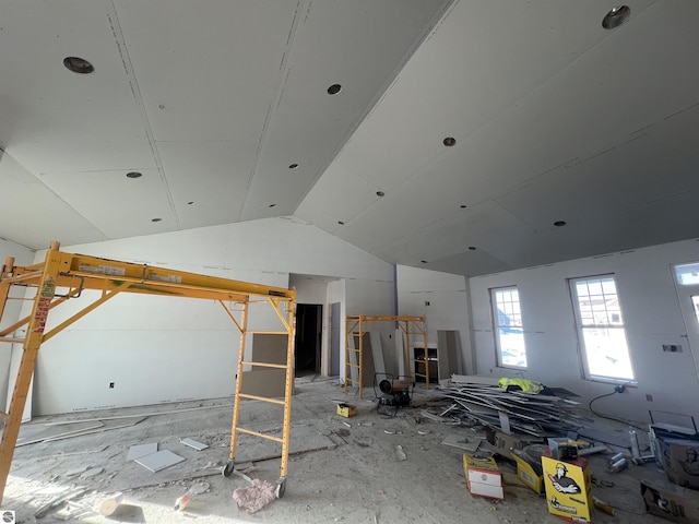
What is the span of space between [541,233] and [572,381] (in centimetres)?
303

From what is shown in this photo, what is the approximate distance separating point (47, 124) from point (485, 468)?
4878 millimetres

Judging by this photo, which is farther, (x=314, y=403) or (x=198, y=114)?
(x=314, y=403)

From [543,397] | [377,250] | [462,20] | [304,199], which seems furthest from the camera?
[377,250]

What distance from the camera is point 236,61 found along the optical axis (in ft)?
7.41

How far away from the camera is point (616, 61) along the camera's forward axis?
232 centimetres

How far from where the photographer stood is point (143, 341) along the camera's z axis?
556cm

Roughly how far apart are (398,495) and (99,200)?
202 inches

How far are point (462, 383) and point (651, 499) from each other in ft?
9.19

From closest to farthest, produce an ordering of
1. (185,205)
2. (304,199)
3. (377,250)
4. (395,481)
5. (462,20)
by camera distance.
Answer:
(462,20), (395,481), (185,205), (304,199), (377,250)

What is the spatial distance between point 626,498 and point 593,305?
3699mm

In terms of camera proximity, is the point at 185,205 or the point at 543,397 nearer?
the point at 543,397

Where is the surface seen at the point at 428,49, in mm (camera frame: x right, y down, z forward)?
(738, -1980, 2652)

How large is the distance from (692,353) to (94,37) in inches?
298

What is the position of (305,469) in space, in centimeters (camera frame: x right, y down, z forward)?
(-49, 229, 313)

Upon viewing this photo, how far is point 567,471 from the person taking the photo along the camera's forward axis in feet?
7.87

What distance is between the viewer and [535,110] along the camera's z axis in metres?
2.89

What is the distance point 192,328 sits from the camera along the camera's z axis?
234 inches

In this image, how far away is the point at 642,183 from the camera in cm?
343

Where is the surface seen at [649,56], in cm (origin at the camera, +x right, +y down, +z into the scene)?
(235, -162, 223)

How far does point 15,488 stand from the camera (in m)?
2.68

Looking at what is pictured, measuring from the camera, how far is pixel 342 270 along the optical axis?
7.81m
